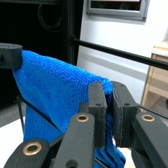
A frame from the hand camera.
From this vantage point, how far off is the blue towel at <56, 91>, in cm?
approx. 15.3 centimetres
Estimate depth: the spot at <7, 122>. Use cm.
approx. 143.4 centimetres
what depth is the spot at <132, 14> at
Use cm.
approx. 121.6 centimetres
